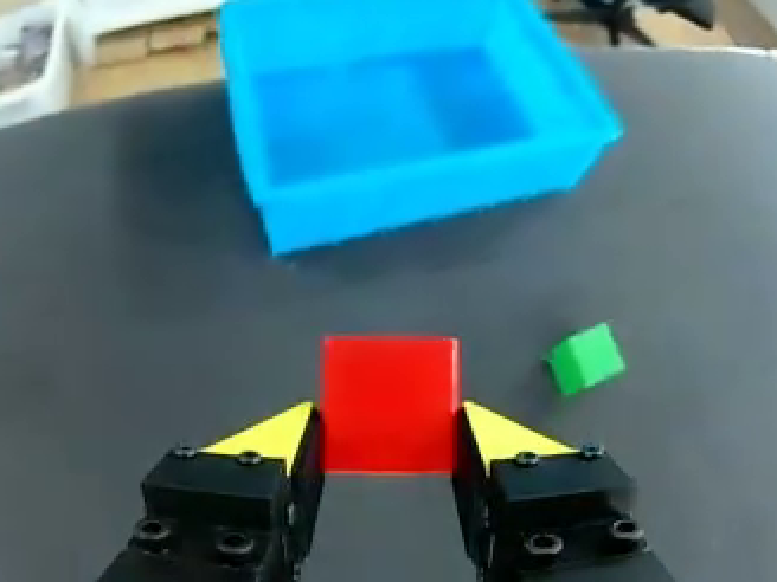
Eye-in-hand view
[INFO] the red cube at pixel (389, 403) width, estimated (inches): 1.3
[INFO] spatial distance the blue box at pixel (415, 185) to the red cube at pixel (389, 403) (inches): 7.0
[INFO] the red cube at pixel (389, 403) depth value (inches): 4.3
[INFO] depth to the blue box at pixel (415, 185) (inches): 10.9
